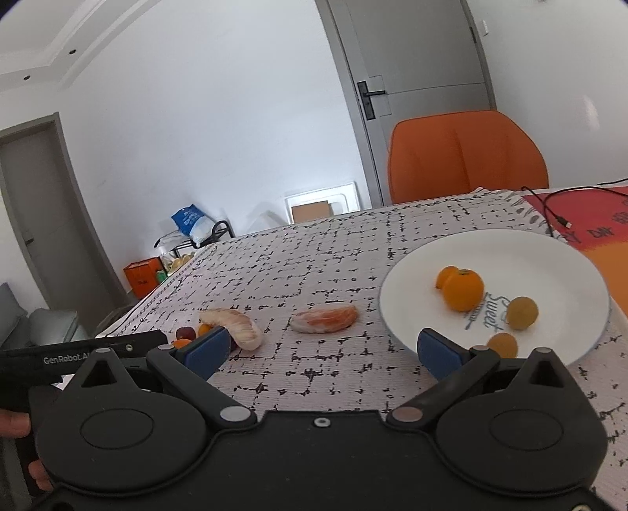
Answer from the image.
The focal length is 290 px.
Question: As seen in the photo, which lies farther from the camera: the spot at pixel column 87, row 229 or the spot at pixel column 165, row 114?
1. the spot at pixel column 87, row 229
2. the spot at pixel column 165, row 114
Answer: 1

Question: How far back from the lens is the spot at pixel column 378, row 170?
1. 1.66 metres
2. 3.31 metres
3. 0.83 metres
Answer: 1

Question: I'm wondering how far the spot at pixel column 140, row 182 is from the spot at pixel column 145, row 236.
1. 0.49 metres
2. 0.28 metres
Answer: 1

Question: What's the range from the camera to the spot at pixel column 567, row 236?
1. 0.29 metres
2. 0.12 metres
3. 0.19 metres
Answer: 1

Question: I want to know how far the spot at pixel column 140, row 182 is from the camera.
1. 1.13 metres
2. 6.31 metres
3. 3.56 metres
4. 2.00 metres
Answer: 4

